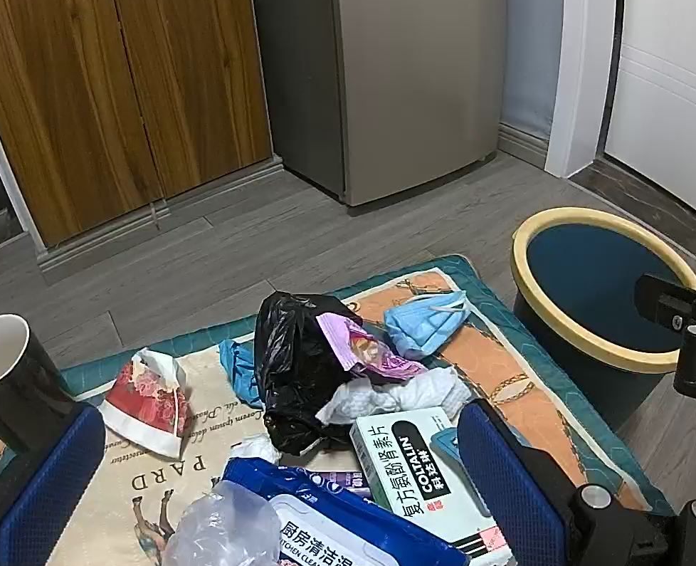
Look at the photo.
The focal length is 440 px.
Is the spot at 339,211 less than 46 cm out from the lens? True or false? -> False.
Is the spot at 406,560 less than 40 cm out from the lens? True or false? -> True.
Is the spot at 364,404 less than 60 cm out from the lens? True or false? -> True.
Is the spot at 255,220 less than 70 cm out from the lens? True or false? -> False.
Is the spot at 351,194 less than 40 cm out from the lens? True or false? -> False.
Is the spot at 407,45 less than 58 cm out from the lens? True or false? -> False.
